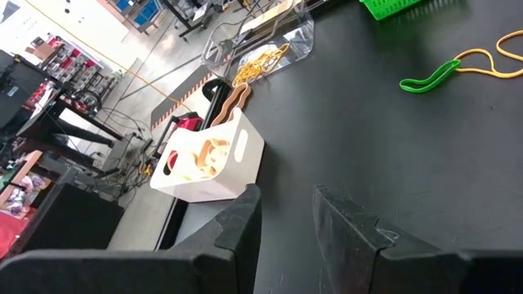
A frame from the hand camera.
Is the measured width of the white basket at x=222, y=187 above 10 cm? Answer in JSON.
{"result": true}
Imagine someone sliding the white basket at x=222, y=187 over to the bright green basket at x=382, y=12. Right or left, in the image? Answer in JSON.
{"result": "right"}
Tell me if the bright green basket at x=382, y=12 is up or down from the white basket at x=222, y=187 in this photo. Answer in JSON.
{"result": "up"}
